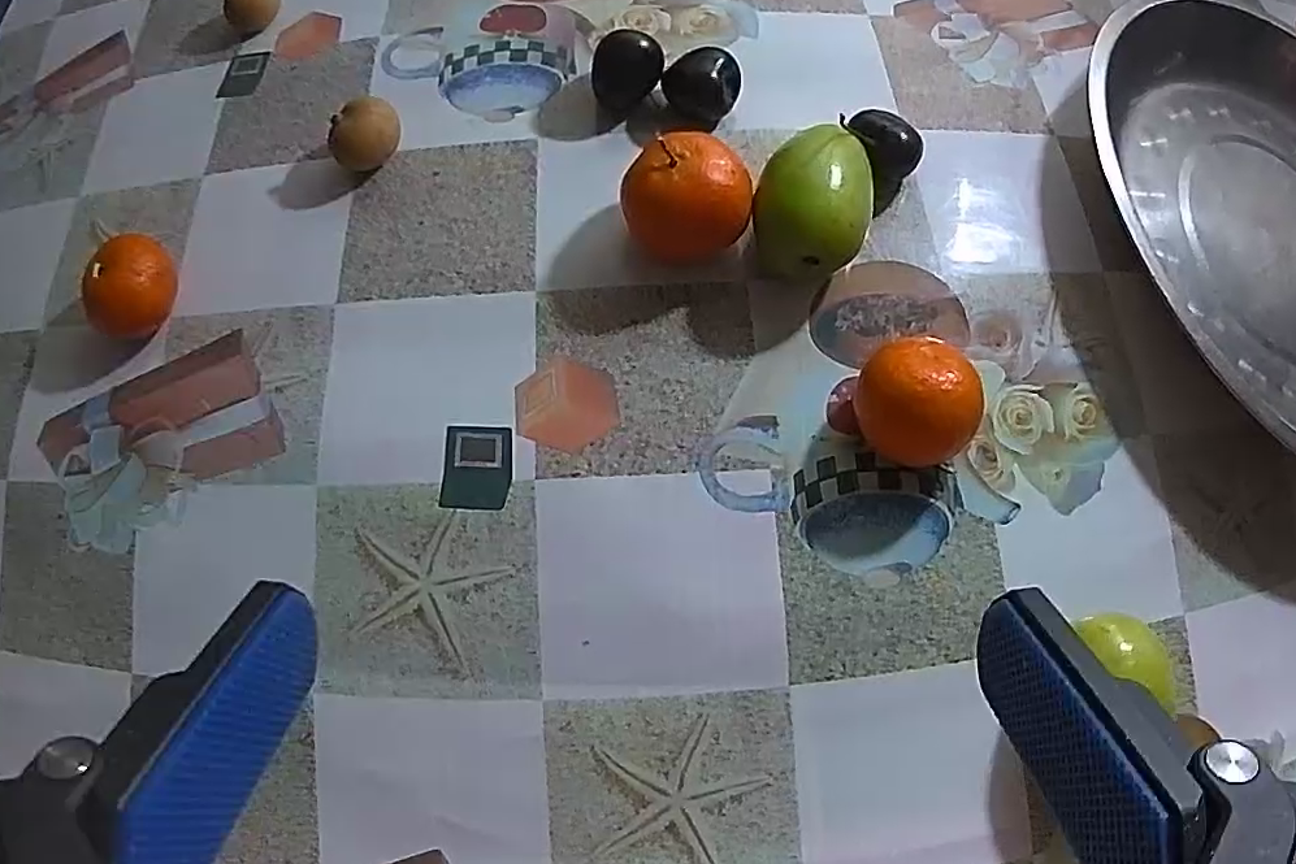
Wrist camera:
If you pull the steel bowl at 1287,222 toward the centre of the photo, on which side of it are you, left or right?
left
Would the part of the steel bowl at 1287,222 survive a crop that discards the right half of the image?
no
